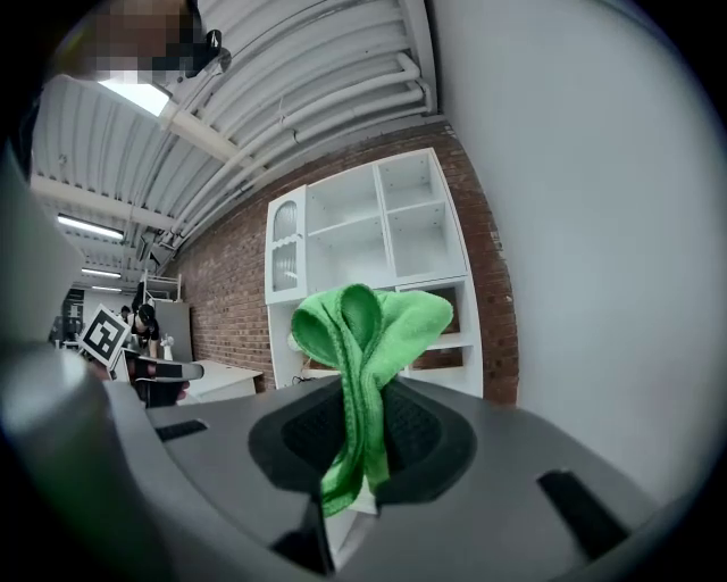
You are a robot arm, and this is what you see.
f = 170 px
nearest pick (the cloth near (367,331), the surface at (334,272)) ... The cloth near (367,331).
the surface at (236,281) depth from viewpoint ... 1493 mm.
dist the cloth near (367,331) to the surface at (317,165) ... 1704 mm.
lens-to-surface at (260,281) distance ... 1359 mm.
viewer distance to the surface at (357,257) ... 1005 mm.
